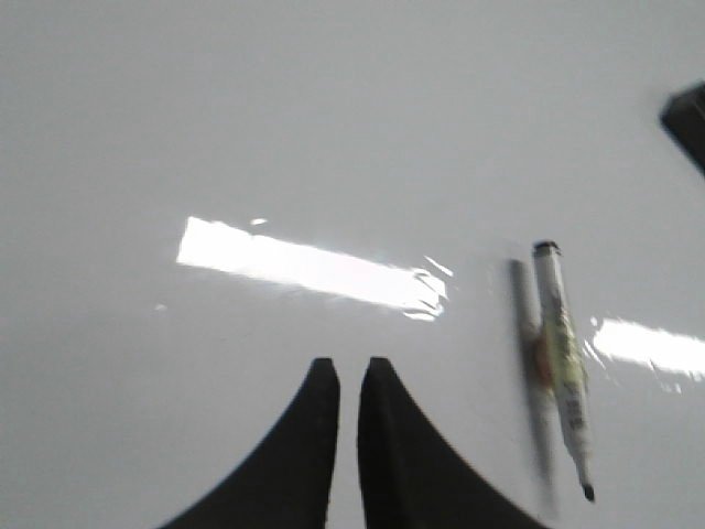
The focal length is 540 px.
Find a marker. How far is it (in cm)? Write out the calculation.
Location: (566, 368)
Endpoints: (540, 243), (593, 501)
Apparent span = sqrt((593 - 540)^2 + (501 - 243)^2) = 263 px
True span ≈ 13.8 cm
Distance = focal length * true span / apparent span = 540 * 13.8 / 263 = 28.3 cm
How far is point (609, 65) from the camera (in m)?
0.456
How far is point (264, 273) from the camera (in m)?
0.255
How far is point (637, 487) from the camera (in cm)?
31.7
